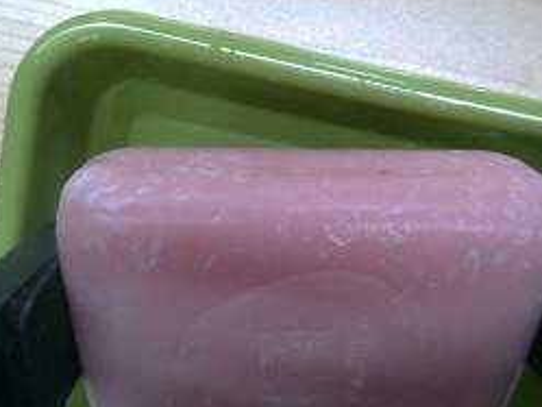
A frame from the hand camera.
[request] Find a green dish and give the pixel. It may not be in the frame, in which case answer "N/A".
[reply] (170, 66)
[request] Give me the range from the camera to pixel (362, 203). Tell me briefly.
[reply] I'd say 6.3cm.
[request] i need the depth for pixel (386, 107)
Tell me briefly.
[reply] The camera is 9.1cm from pixel (386, 107).
